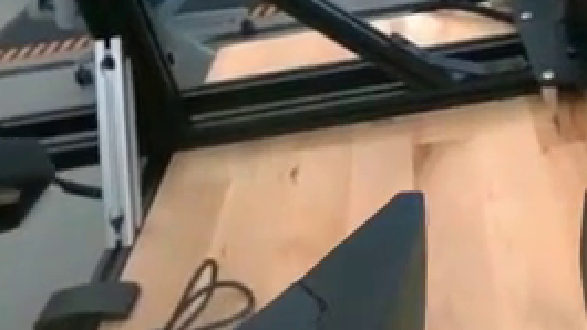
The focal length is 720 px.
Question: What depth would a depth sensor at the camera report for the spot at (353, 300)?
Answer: approximately 7.1 cm

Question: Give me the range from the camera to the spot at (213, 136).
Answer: approximately 60.7 cm

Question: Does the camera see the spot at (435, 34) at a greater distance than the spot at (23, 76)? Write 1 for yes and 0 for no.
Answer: 0

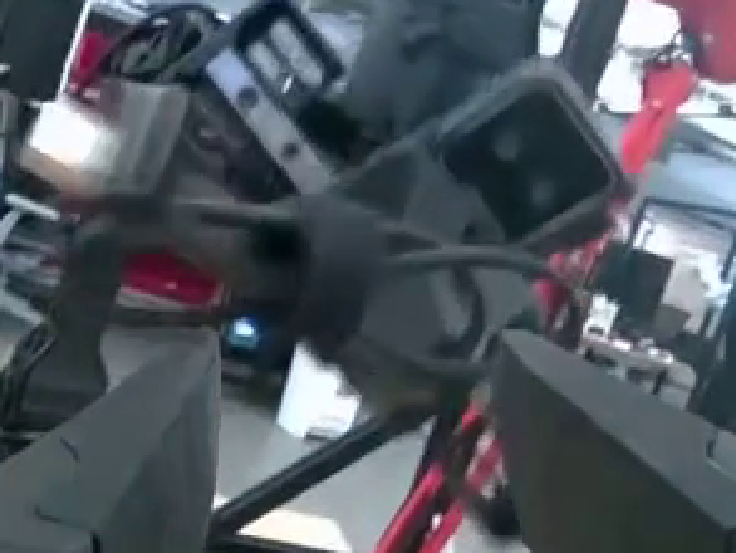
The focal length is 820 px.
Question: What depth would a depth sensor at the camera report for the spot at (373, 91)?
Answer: approximately 30.3 cm

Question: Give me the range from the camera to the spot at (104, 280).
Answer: approximately 60.9 cm

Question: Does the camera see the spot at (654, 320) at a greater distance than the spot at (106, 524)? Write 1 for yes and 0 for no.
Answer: 1

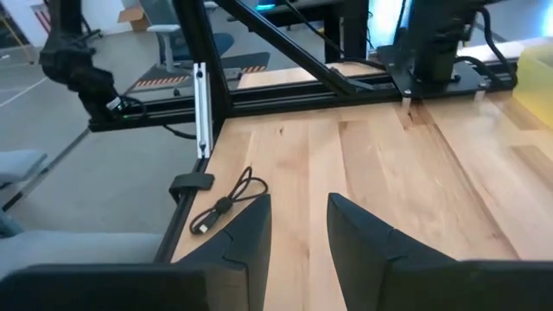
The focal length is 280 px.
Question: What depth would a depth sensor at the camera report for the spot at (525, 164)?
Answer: approximately 31.9 cm

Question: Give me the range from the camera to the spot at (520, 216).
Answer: approximately 27.2 cm

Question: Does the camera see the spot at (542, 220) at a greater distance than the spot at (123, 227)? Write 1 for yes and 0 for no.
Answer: 0

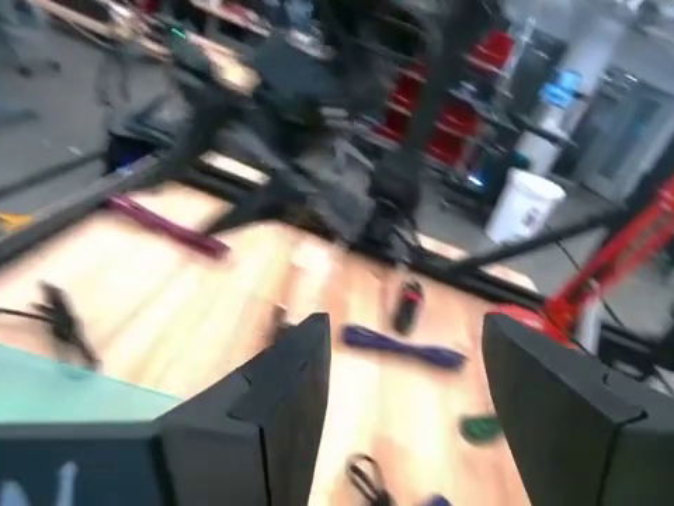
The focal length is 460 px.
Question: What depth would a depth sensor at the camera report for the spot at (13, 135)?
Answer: approximately 253.8 cm

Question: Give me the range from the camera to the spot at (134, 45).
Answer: approximately 187.0 cm

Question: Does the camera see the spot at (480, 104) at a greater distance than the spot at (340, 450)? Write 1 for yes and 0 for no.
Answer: 1

